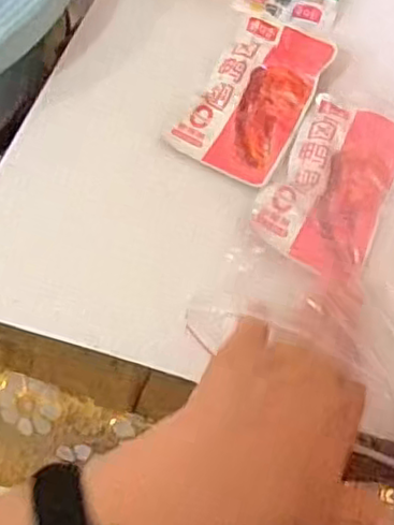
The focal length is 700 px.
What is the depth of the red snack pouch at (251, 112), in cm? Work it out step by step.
Endpoints: (286, 24), (211, 169)
Real size ~ 11.5 cm
Size in pixels = sqrt((286 - 211)**2 + (169 - 24)**2) = 163 px
Distance from the camera = focal length * real size / size in pixels = 700 * 11.5 / 163 = 49.4 cm
